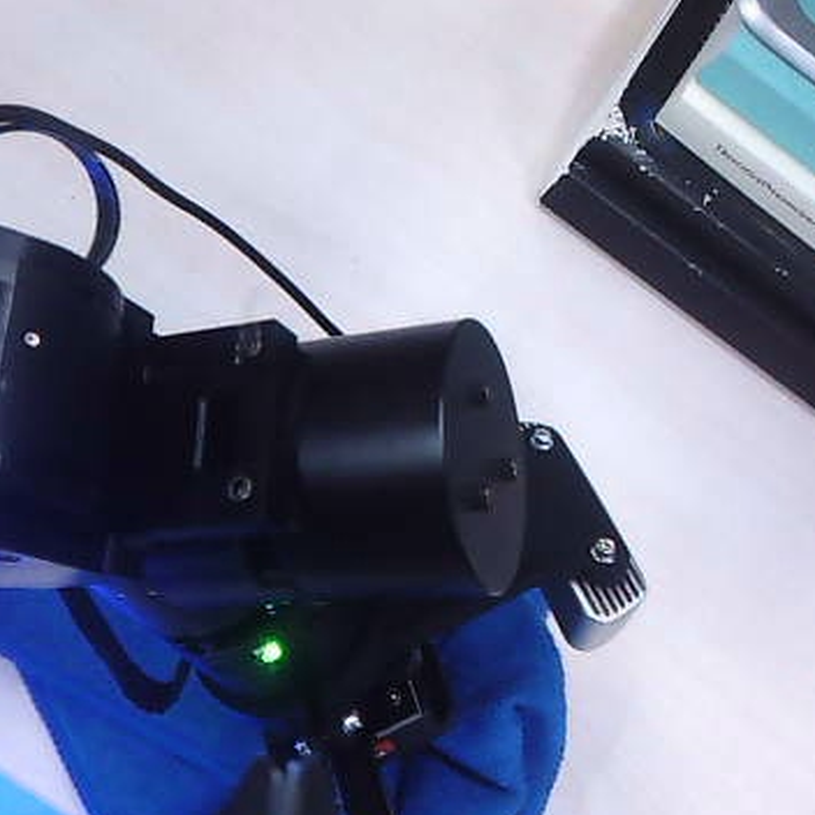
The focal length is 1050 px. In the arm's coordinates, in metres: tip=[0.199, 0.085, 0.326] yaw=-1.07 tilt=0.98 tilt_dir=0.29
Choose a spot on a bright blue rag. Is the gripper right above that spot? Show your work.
Bright blue rag: pixel (153, 776)
Spot straight below the gripper: (92, 788)
Gap right in the picture ~ 0.020 m
Gap up in the picture ~ 0.004 m
Picture right, in the arm's axes = (cos(yaw), sin(yaw)) = (cos(-1.07), sin(-1.07)) = (0.480, -0.877)
Picture up, in the arm's axes = (-sin(yaw), cos(yaw)) = (0.877, 0.480)
Move = gap right * picture right + gap up * picture up = 0.020 * (0.480, -0.877) + 0.004 * (0.877, 0.480) = (0.013, -0.016) m
New position = tip + move = (0.199, 0.085) + (0.013, -0.016) = (0.212, 0.069) m
Length of the move = sqrt(0.013**2 + (-0.016)**2) = 0.021 m
Lined up (within 0.02 m)? 0.021 >= 0.02, so no
